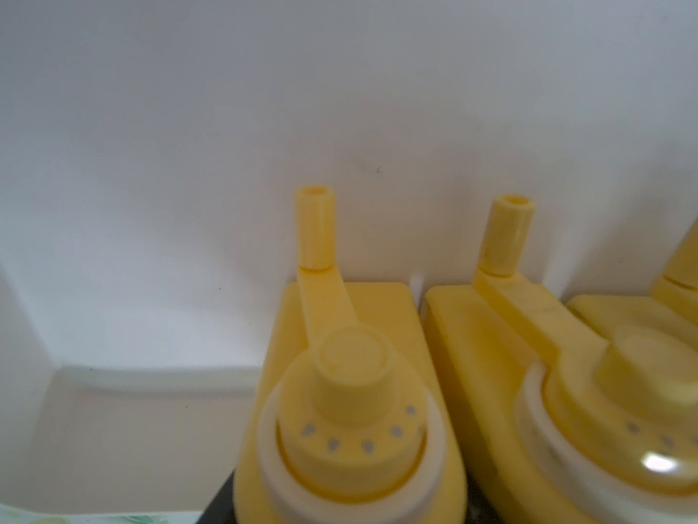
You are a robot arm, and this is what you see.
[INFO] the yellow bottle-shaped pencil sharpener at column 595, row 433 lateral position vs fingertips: Right 1.7 in
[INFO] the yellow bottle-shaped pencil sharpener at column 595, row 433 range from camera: 2.3 in
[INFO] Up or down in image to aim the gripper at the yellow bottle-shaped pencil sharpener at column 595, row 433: Up
